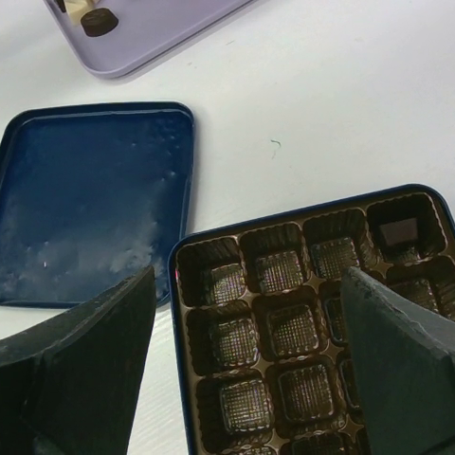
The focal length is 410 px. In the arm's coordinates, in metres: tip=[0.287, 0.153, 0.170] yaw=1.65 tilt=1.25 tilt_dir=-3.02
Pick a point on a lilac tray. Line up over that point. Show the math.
Lilac tray: pixel (159, 23)
Going straight down, the gripper lands at: (272, 323)
Error right in the picture ≈ -0.110 m
Error up in the picture ≈ 0.305 m
Picture right, in the arm's axes = (cos(yaw), sin(yaw)) = (cos(1.65), sin(1.65)) = (-0.079, 0.997)
Picture up, in the arm's axes = (-sin(yaw), cos(yaw)) = (-0.997, -0.079)
Move = error right × picture right + error up × picture up = -0.110 × (-0.079, 0.997) + 0.305 × (-0.997, -0.079) = (-0.295, -0.134) m
Goal = tip + move = (0.287, 0.153) + (-0.295, -0.134) = (-0.008, 0.019) m
Length of the move = √((-0.295)² + (-0.134)²) = 0.324 m
Lined up before moving (within 0.02 m)? 0.324 ≥ 0.02, so no
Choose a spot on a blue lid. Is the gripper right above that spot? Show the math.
Blue lid: pixel (83, 212)
Going straight down, the gripper lands at: (272, 323)
Error right in the picture ≈ -0.163 m
Error up in the picture ≈ 0.100 m
Picture right, in the arm's axes = (cos(yaw), sin(yaw)) = (cos(1.65), sin(1.65)) = (-0.079, 0.997)
Picture up, in the arm's axes = (-sin(yaw), cos(yaw)) = (-0.997, -0.079)
Move = error right × picture right + error up × picture up = -0.163 × (-0.079, 0.997) + 0.100 × (-0.997, -0.079) = (-0.087, -0.170) m
Goal = tip + move = (0.287, 0.153) + (-0.087, -0.170) = (0.200, -0.017) m
Length of the move = √((-0.087)² + (-0.170)²) = 0.191 m
Lined up (within 0.02 m)? 0.191 ≥ 0.02, so no
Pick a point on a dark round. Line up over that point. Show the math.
Dark round: pixel (98, 23)
Going straight down, the gripper lands at: (272, 323)
Error right in the picture ≈ -0.172 m
Error up in the picture ≈ 0.303 m
Picture right, in the arm's axes = (cos(yaw), sin(yaw)) = (cos(1.65), sin(1.65)) = (-0.079, 0.997)
Picture up, in the arm's axes = (-sin(yaw), cos(yaw)) = (-0.997, -0.079)
Move = error right × picture right + error up × picture up = -0.172 × (-0.079, 0.997) + 0.303 × (-0.997, -0.079) = (-0.289, -0.195) m
Goal = tip + move = (0.287, 0.153) + (-0.289, -0.195) = (-0.002, -0.042) m
Length of the move = √((-0.289)² + (-0.195)²) = 0.349 m
Lined up before moving (within 0.02 m)? 0.349 ≥ 0.02, so no
